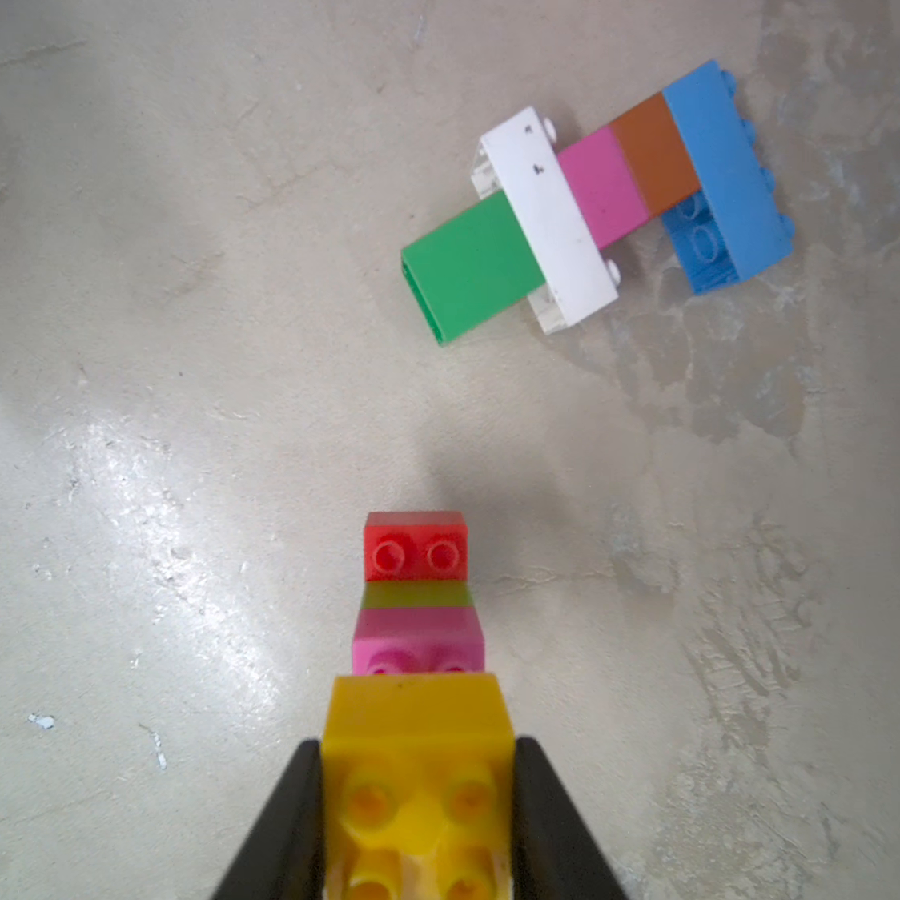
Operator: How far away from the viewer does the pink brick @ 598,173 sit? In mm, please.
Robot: Around 178 millimetres.
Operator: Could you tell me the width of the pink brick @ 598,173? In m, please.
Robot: Around 0.020 metres.
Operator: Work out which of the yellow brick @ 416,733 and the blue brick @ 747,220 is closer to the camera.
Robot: The yellow brick.
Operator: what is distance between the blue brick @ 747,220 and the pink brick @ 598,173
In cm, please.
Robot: Around 5.3 centimetres.
